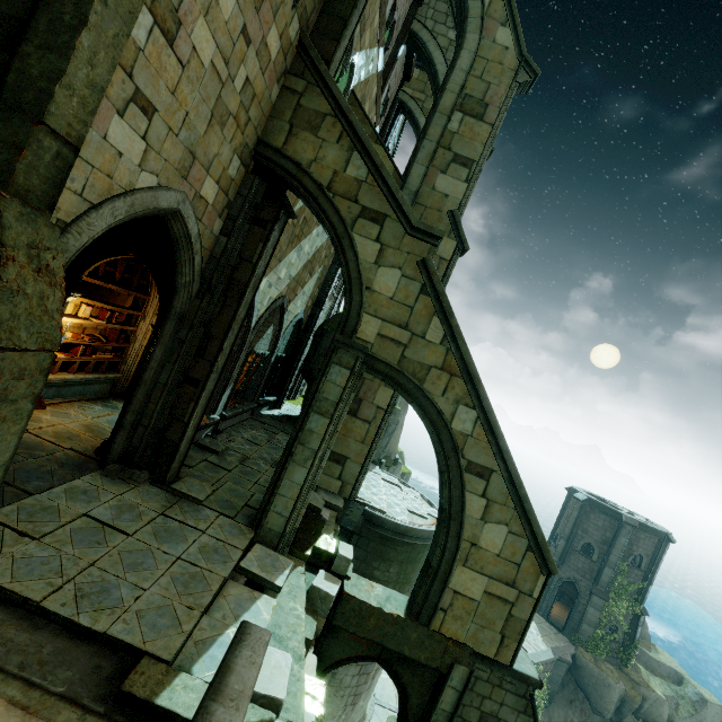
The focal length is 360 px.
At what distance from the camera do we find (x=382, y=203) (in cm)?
784

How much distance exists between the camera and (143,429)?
788 centimetres

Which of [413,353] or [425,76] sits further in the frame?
[425,76]

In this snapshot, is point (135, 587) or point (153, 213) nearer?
point (135, 587)

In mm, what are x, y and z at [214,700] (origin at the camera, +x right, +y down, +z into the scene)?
(-1189, 2758, 2938)

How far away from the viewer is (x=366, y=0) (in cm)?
855

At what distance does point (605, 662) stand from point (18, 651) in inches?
1312

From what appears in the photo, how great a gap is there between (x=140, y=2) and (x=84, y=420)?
9263 millimetres

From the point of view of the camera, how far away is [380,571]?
40.1 ft

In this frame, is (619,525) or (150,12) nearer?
(150,12)

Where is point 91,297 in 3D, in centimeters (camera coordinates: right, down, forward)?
(-762, -181, 1023)

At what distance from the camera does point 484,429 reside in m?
7.71

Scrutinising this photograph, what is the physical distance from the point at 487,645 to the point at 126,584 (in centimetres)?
715

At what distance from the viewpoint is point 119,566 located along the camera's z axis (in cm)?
545

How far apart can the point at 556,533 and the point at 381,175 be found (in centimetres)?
3342

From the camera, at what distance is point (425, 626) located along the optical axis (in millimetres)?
7711

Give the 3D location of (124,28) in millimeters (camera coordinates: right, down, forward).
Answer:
(-2775, -3901, 4238)

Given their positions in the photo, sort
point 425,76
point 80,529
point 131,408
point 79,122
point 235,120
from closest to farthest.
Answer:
1. point 79,122
2. point 80,529
3. point 235,120
4. point 131,408
5. point 425,76

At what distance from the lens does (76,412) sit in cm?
988

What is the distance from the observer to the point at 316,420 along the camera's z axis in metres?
7.70

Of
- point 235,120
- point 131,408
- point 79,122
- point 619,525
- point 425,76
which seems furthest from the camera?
point 619,525

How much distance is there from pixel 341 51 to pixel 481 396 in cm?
852

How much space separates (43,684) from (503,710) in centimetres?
849
